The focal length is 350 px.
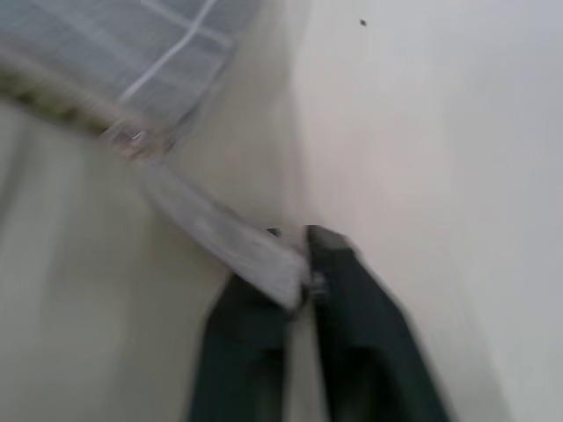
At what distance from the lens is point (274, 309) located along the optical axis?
0.06 metres

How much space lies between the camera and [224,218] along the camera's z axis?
0.245 feet

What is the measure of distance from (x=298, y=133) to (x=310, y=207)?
1.01 inches

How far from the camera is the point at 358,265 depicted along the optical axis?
72 millimetres

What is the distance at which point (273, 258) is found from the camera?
0.231 feet

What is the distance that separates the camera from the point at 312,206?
0.11m

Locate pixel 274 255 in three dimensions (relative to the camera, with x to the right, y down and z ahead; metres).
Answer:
(0.000, 0.009, 0.071)

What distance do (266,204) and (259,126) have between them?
0.03 metres

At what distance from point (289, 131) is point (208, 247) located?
0.06 metres

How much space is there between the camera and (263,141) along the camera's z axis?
10.6cm

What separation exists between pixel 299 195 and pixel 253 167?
0.02 metres

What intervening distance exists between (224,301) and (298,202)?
0.05 meters

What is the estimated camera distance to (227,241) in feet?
0.23

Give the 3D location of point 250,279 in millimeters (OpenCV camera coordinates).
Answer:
(-5, 13, 67)

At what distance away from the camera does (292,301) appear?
0.213 ft

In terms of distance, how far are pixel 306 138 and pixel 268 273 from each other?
60 millimetres

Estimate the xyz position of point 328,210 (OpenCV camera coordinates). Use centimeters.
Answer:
(1.6, 0.0, 10.9)

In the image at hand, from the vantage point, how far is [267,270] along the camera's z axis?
6.8 cm
